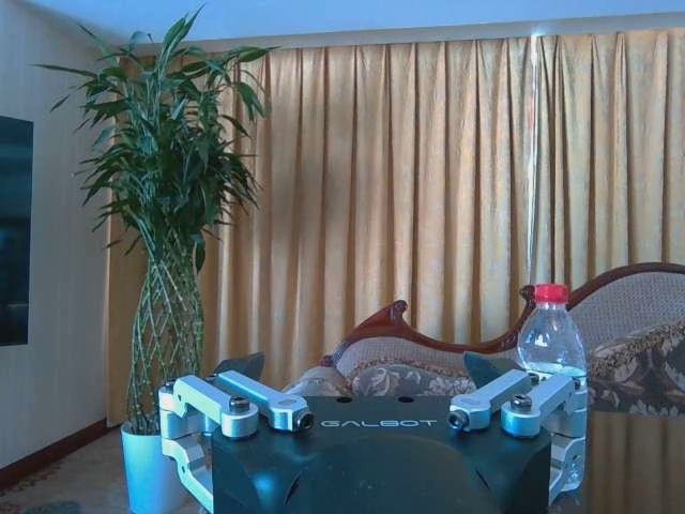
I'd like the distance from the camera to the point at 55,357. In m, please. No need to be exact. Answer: ~2.2m
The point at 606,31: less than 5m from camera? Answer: yes
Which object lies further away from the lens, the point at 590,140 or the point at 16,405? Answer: the point at 590,140
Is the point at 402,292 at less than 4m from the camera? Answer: yes
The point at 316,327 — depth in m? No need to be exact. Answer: ~2.5m
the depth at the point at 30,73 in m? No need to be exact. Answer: ~2.0m
